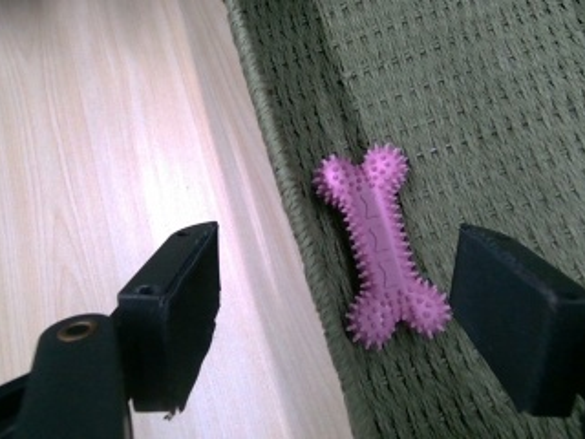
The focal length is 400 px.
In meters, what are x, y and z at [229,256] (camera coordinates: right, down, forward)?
(-0.043, 0.026, 0.272)

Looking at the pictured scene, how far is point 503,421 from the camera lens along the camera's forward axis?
225mm

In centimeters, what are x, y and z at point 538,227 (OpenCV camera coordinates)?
(15.4, 0.5, 24.6)

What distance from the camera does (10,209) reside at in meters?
0.302

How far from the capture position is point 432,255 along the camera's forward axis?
0.250m

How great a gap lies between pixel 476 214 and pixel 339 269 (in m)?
0.095

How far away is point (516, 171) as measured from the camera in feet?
0.840

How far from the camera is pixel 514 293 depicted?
76mm

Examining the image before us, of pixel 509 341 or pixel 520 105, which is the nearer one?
pixel 509 341

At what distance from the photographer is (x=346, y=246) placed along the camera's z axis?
0.840ft

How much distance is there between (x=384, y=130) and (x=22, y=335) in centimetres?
29.0

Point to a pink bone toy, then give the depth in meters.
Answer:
[379,246], 0.227 meters

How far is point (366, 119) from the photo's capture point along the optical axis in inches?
10.82

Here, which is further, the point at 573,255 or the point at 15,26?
the point at 15,26

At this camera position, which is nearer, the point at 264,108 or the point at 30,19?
the point at 264,108

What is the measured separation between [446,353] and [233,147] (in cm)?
19.7

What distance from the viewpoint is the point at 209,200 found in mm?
283

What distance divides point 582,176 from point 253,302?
227 millimetres
